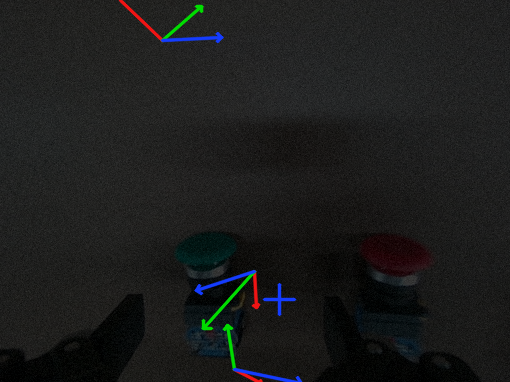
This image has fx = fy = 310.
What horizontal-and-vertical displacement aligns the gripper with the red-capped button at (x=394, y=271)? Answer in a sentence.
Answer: You'd go 9.0 cm right and 1.3 cm up.
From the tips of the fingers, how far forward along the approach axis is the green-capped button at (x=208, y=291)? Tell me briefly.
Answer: Roughly 3.1 cm.
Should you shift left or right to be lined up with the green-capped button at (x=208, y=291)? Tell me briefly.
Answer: Left for the green-capped button at (x=208, y=291).
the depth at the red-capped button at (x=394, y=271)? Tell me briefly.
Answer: Somewhere near 17.5 cm.
